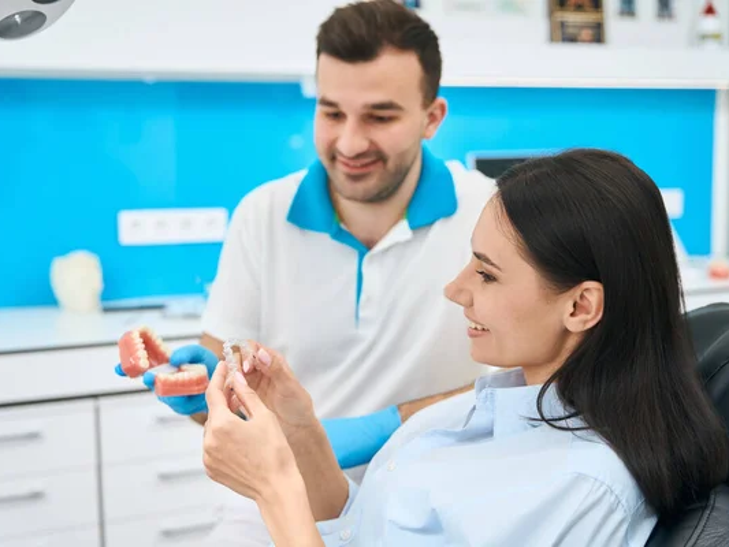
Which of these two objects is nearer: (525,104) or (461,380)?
(461,380)

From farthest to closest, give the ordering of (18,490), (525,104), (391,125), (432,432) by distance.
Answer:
(525,104) > (18,490) > (391,125) > (432,432)

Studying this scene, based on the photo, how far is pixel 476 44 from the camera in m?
2.86

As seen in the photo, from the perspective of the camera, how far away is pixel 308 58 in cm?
263

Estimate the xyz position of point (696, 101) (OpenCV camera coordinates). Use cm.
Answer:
(149, -77, 369)

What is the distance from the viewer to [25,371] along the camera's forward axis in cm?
223

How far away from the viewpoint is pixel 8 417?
2226mm

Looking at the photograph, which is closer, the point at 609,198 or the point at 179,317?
the point at 609,198

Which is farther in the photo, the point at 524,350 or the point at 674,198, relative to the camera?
the point at 674,198

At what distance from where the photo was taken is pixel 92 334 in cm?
237

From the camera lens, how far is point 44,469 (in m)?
2.27

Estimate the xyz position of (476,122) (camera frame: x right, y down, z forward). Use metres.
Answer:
(0.46, -0.62, 3.36)

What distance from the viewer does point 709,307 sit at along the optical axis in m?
1.31

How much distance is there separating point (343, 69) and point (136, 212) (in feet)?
5.05

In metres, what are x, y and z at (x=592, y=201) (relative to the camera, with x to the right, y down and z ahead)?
(0.30, -0.09, 1.06)

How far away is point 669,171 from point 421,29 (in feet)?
7.84

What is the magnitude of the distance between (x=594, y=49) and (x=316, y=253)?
5.85 feet

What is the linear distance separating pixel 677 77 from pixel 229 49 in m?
1.75

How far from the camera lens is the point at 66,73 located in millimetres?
2523

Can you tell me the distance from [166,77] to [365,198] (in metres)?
1.42

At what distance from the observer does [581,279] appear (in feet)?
3.55

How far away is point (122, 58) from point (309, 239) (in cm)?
108

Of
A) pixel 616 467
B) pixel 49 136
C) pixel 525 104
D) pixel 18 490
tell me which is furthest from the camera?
pixel 525 104
